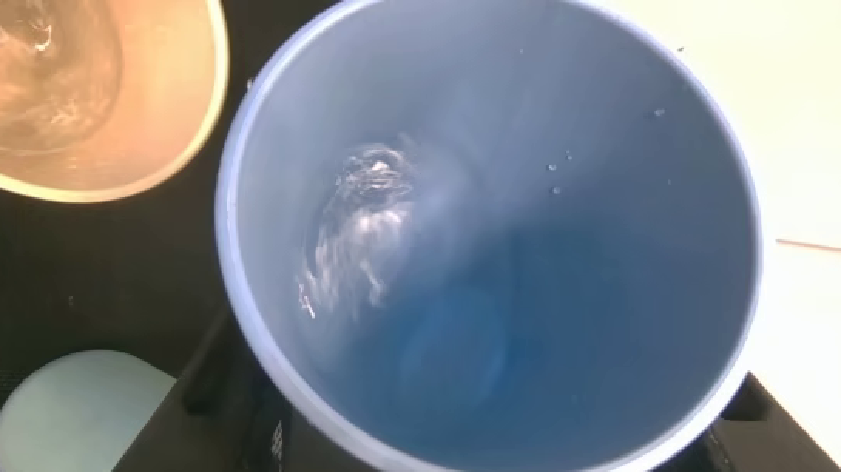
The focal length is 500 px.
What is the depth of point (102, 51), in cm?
17.6
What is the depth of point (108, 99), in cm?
17.5
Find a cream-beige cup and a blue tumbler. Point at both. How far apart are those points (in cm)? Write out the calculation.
Cream-beige cup: at (74, 93), depth ≈ 17.8 cm
Blue tumbler: at (491, 246), depth ≈ 13.3 cm
Offset in the image plane ≈ 15.4 cm
Depth offset = 17.8 - 13.3 = 4.5 cm
Total distance = √(offset in the image plane² + depth offset²) = √(15.4² + 4.5²) = 16.0 cm
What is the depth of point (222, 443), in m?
0.07
